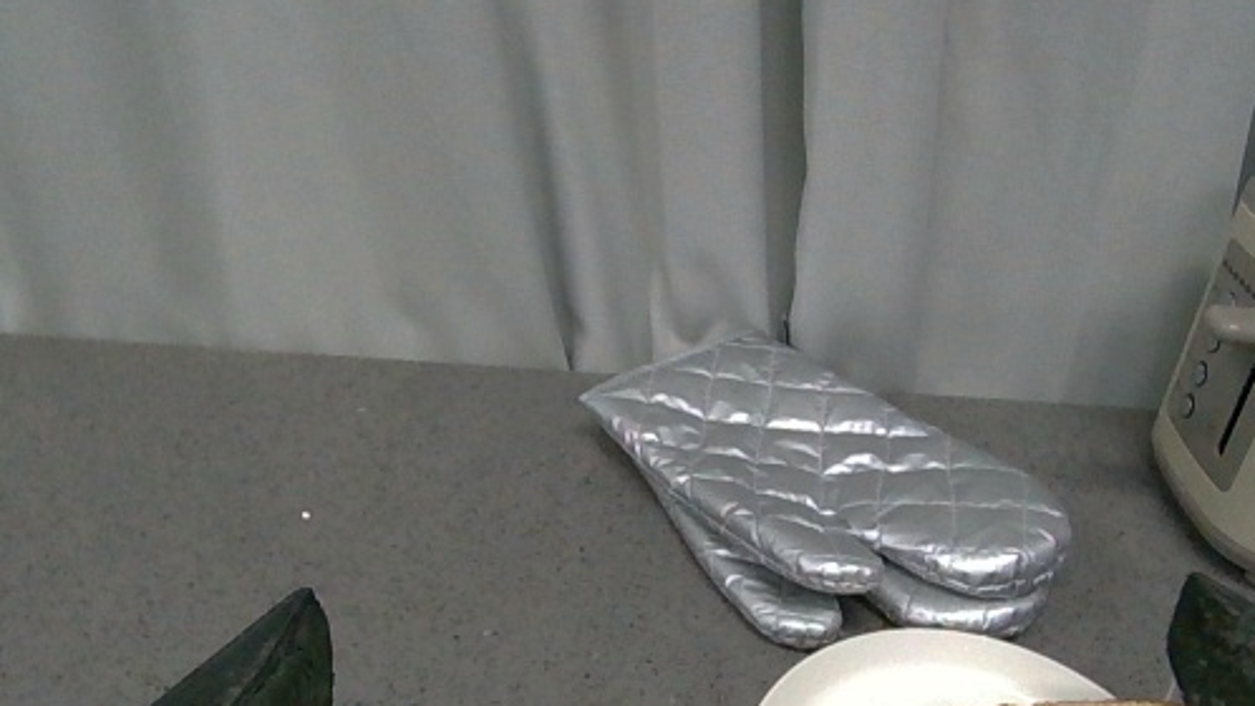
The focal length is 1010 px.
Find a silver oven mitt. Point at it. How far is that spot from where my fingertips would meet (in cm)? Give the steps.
Where the fingertips would meet: at (746, 611), depth ≈ 10.2 cm
Silver oven mitt: at (787, 475), depth ≈ 55.6 cm
Ahead = object depth − fingertip depth = 55.6 − 10.2 = 45.4 cm
Right of the fingertips ≈ 6.9 cm
Down from the fingertips ≈ 0.7 cm
Total distance = √(ahead² + right² + down²) = √(45.4² + 6.9² + 0.7²) = 45.9 cm
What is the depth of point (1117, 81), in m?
0.567
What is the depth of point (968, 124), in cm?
59.3
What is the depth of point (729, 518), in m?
0.512
